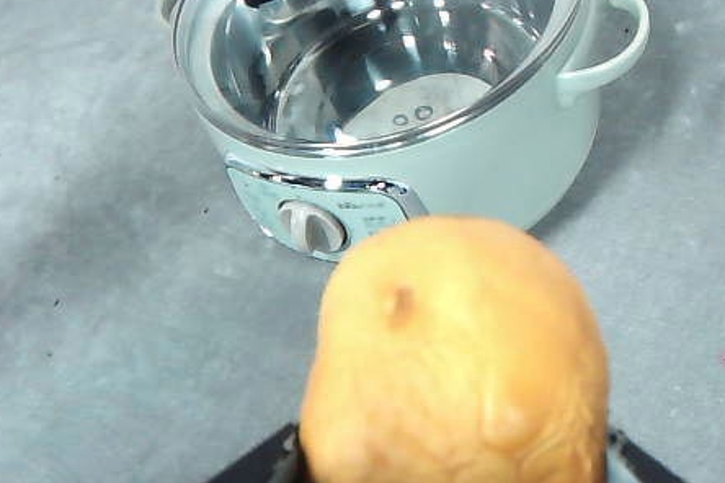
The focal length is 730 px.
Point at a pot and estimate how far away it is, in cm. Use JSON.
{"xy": [364, 106], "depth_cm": 52.3}
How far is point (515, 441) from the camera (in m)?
0.100
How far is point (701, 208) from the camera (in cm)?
46.2
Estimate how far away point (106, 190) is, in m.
0.565
